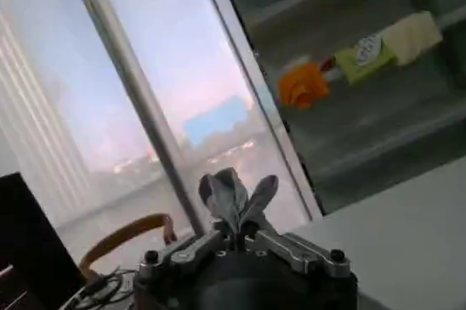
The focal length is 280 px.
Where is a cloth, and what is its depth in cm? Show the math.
Pixel: (413, 35)
Endpoints: (391, 50), (435, 23)
Span in pixels = sqrt((435 - 391)^2 + (50 - 23)^2) = 52 px
Real span ≈ 19.2 cm
Distance from the camera = focal length * real span / span in pixels = 280 * 19.2 / 52 = 103.4 cm
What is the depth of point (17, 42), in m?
1.789
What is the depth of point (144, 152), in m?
1.855
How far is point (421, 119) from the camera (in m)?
1.214
